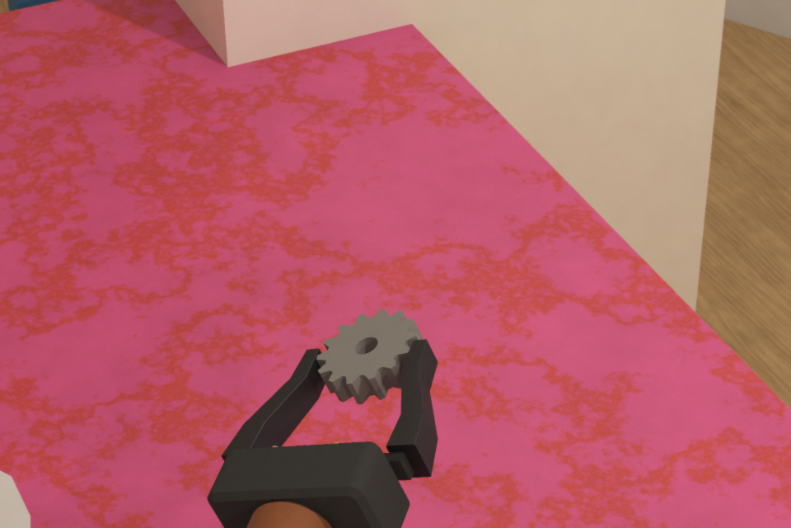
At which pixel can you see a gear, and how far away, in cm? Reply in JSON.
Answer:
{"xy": [367, 355], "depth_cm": 98.4}

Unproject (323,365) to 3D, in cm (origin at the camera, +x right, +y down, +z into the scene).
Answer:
(-3.7, 5.2, 99.9)

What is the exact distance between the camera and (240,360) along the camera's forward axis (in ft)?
4.012

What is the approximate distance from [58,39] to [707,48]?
1.894 ft

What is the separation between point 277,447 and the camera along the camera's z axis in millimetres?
927

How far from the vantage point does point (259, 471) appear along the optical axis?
0.918m

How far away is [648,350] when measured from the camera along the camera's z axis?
1.226 meters

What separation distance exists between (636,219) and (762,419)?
0.653 meters

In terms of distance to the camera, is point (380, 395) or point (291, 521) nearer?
point (291, 521)

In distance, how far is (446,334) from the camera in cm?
124.2

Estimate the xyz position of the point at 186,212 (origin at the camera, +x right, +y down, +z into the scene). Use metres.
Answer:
(-0.147, -0.036, 1.360)

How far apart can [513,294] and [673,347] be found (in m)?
0.115

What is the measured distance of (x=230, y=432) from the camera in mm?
1167

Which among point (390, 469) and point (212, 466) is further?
point (212, 466)

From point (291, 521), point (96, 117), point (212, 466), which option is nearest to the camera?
point (291, 521)

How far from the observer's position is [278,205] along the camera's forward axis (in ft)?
4.478

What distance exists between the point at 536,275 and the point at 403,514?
1.316 feet

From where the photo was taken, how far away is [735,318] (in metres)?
2.562
